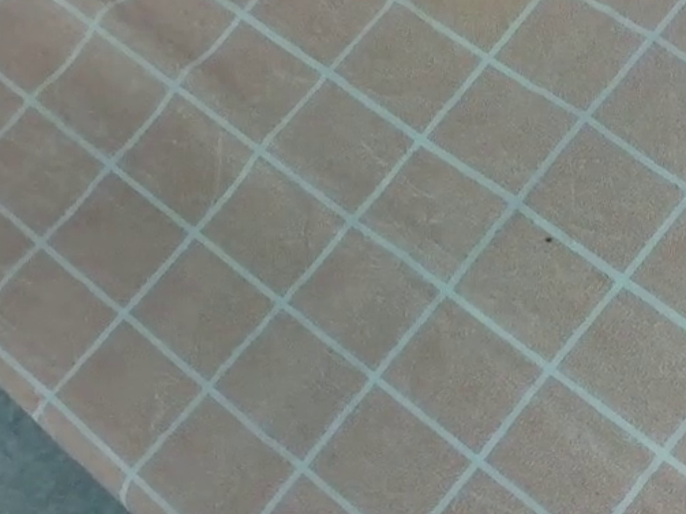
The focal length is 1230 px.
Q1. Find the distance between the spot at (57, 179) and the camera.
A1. 0.506 metres

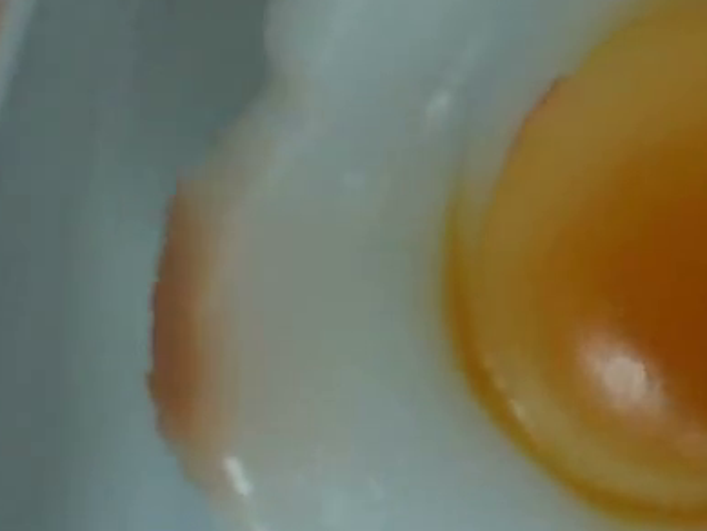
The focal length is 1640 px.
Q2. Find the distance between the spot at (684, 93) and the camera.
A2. 0.111 metres

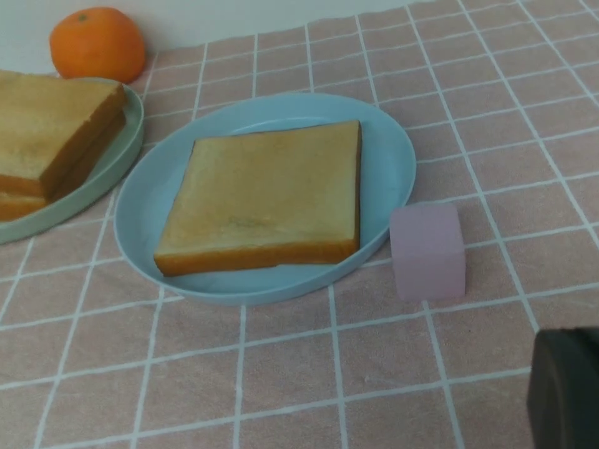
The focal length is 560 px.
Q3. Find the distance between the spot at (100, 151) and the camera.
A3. 0.439 metres

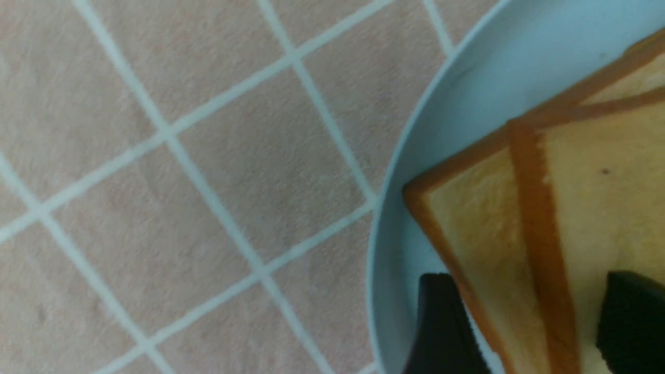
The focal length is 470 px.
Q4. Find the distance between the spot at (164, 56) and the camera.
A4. 0.129 metres

